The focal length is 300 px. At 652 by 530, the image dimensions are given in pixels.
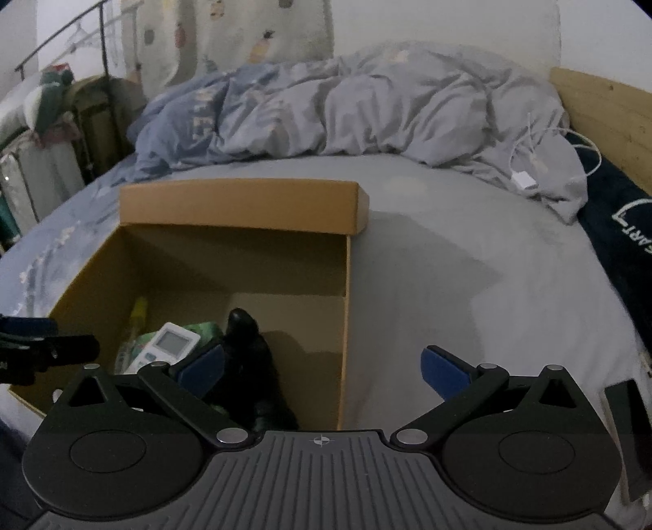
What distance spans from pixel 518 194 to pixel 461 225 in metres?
0.266

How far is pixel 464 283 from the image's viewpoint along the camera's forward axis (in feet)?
1.230

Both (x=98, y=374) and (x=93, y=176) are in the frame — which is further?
(x=93, y=176)

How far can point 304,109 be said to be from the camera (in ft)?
2.460

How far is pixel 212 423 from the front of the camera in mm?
60

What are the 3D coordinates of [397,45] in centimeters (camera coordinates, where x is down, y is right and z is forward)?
(-80.2, 26.0, 83.3)

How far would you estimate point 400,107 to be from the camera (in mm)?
734

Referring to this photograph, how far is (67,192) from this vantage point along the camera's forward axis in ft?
3.187

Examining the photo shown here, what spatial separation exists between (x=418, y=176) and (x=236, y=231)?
19.74 inches

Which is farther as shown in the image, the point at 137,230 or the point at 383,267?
the point at 383,267

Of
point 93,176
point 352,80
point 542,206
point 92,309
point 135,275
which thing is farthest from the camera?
point 93,176

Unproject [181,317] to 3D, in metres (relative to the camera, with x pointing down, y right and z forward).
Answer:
(0.053, -0.174, 0.346)

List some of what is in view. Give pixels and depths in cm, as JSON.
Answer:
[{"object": "remote", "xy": [167, 344], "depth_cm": 24.2}, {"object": "crumpled grey-blue duvet", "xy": [346, 114], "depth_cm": 75.8}]

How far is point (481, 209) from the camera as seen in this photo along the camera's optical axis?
53.6 cm

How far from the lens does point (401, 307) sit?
35.1cm

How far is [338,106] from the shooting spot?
76.9 centimetres

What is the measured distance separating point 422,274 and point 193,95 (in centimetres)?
88.5

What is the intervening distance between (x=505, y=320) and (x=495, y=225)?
241 millimetres
